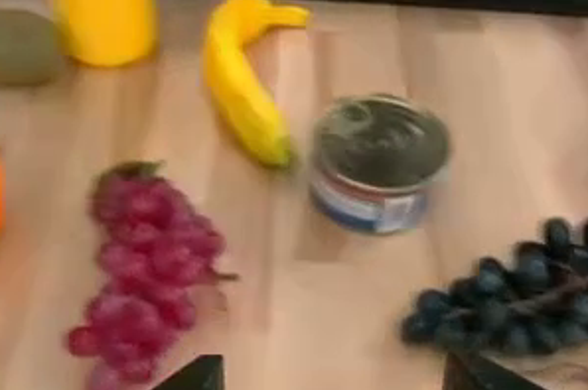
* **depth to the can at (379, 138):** 38.8 cm
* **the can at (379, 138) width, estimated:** 7.4 cm
